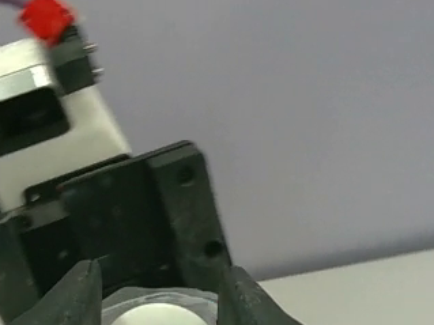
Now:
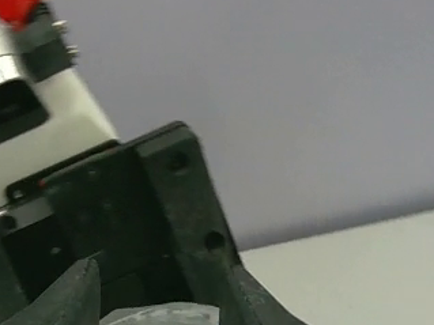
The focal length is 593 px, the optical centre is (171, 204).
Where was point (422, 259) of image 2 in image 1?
[432, 294]
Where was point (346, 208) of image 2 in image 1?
[357, 242]
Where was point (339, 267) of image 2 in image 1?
[349, 300]
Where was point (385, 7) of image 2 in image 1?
[397, 49]
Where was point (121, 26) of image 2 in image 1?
[142, 62]
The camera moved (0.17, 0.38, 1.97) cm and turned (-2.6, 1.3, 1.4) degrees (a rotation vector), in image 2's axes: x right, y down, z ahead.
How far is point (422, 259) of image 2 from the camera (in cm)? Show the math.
Same point in image 1: (432, 294)
Lens distortion: small
Corrected for the turn = (432, 294) rotated by (2.6, -1.3, -1.4) degrees = (416, 260)
Shift in x = 416 - 422 = -6 px, too small to triangulate
Depth: about 80.1 cm
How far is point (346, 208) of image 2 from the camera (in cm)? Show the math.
Same point in image 1: (357, 242)
Lens distortion: small
Corrected for the turn = (357, 242) rotated by (2.6, -1.3, -1.4) degrees = (343, 211)
Shift in x = 343 - 346 = -3 px, too small to triangulate
Depth: about 85.6 cm
